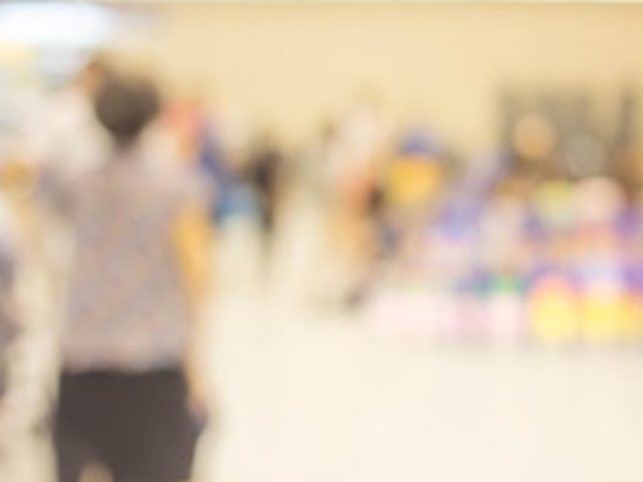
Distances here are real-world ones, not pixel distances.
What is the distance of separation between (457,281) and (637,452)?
2806 millimetres

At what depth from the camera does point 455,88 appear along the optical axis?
15.4m

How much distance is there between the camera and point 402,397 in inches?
259

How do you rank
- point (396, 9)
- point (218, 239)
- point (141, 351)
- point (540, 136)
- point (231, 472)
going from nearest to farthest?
1. point (141, 351)
2. point (231, 472)
3. point (540, 136)
4. point (218, 239)
5. point (396, 9)

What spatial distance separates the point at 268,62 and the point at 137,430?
509 inches

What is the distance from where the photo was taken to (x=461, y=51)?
15.3 meters

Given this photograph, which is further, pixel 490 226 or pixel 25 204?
pixel 490 226

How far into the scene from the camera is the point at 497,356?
770 cm

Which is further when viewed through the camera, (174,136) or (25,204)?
(174,136)

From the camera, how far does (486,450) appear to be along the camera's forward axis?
553cm

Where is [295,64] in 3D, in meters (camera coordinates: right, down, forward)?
(-0.33, -2.26, 16.03)

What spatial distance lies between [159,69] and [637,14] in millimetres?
6108

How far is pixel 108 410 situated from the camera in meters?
3.48

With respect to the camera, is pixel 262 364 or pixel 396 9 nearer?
pixel 262 364

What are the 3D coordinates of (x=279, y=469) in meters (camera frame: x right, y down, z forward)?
(-0.17, 0.96, 5.31)

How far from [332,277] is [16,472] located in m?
5.71

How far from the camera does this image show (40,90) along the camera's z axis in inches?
519

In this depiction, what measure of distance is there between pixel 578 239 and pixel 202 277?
5.16m

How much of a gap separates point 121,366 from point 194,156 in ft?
21.5

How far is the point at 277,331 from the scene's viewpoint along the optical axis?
8590mm

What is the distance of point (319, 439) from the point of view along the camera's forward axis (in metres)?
5.78

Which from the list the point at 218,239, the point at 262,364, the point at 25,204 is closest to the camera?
the point at 25,204

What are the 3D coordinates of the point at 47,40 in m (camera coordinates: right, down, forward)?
(-2.96, -2.17, 13.68)
